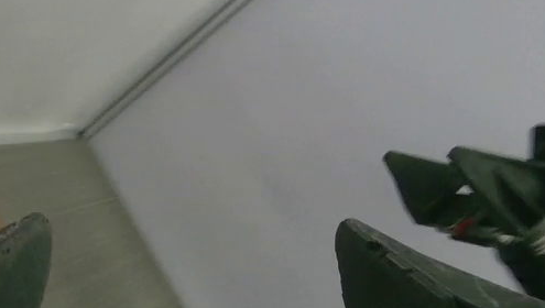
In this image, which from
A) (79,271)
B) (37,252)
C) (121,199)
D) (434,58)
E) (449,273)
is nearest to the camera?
(449,273)

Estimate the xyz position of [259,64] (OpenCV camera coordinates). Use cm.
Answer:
(-2.8, -16.6, 89.3)

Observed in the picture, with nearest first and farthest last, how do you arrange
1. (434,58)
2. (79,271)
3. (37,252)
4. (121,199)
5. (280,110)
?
(37,252) < (79,271) < (434,58) < (280,110) < (121,199)

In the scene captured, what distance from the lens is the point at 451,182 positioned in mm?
502

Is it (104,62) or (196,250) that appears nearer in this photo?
(104,62)

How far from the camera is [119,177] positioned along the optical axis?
3.251 ft

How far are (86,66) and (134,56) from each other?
0.103 m

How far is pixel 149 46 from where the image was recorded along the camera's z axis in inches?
33.13

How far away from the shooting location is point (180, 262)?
3.162 feet

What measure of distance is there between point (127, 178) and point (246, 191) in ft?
0.882

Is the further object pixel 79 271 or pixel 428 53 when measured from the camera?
pixel 428 53

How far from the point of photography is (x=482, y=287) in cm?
9.2

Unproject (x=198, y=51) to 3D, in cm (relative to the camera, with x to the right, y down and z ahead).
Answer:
(-14.6, -20.1, 92.3)

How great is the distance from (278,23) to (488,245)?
564mm

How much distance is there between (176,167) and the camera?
0.954m

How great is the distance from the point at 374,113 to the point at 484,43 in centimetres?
19.2

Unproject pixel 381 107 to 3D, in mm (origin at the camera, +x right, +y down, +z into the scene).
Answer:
(179, -78, 842)

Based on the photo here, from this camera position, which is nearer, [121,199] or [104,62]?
[104,62]

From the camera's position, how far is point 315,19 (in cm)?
86.1

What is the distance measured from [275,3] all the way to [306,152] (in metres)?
0.274

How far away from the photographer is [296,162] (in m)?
0.888

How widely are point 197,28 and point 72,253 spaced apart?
473 mm

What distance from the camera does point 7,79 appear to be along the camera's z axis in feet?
2.145
